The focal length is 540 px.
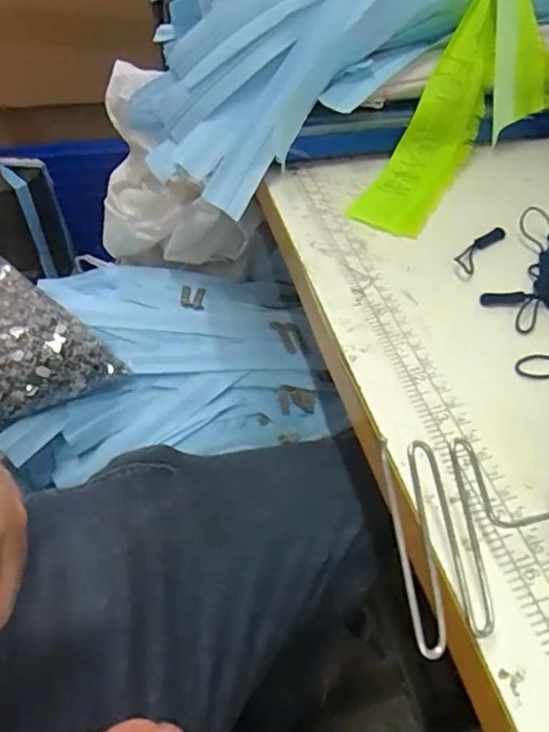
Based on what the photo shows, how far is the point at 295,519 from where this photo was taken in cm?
45.4

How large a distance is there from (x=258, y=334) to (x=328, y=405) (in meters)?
0.111

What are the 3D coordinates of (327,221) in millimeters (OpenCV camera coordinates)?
(39, -105, 378)

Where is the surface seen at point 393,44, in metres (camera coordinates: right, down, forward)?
(0.095, -0.258, 0.409)

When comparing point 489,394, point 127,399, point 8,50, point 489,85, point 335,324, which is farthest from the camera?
point 8,50

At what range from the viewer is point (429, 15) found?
41.4 centimetres

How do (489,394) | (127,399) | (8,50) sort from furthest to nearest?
1. (8,50)
2. (127,399)
3. (489,394)

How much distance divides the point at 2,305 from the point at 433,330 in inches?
17.01

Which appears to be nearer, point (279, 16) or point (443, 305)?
point (443, 305)

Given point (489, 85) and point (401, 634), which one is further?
point (401, 634)

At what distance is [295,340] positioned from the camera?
1.970ft

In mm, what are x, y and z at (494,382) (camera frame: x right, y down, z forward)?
(115, 8, 274)

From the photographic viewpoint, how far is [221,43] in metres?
0.356

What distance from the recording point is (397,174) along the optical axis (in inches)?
16.19

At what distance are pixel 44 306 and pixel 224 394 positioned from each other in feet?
0.658

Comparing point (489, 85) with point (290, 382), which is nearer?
point (489, 85)

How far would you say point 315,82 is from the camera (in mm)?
394

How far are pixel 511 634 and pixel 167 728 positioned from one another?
4.91 inches

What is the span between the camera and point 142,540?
0.403m

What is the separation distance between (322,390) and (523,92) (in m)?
0.347

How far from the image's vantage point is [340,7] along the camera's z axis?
1.210ft

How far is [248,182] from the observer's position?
15.15 inches

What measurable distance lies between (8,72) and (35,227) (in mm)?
238
